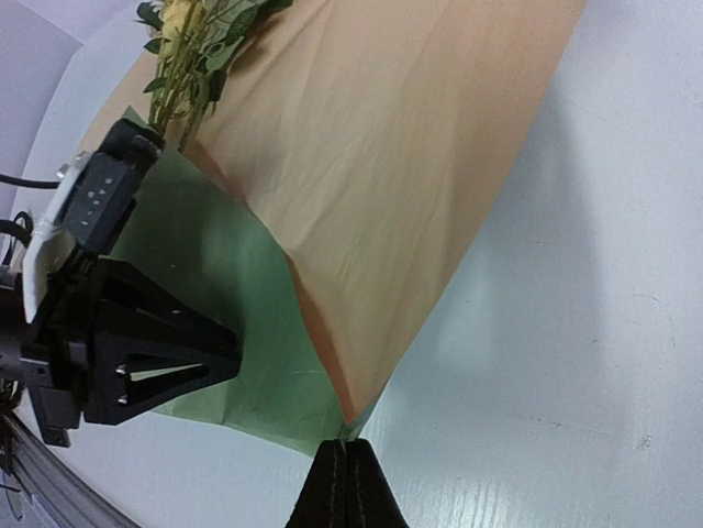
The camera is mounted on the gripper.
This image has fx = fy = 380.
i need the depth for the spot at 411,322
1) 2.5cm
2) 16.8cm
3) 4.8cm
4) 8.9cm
2)
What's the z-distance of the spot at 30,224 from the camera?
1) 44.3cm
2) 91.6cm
1)
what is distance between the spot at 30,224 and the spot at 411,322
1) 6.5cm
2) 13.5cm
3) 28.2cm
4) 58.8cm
4)
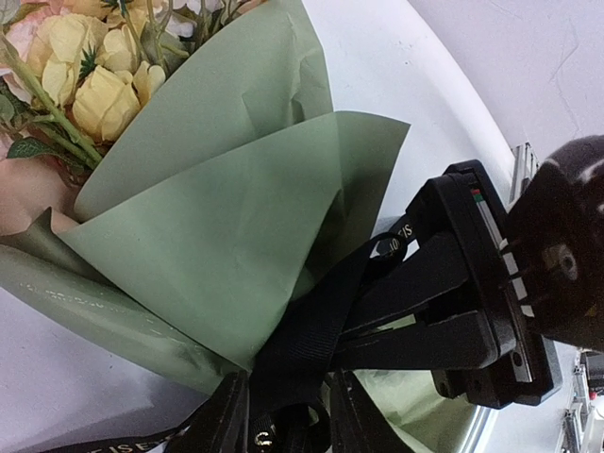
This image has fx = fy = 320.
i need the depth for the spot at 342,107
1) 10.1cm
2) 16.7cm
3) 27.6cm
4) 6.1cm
3)
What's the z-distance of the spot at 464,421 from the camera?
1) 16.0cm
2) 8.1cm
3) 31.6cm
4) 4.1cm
1)
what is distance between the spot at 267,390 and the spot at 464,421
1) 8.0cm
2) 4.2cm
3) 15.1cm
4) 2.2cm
3)
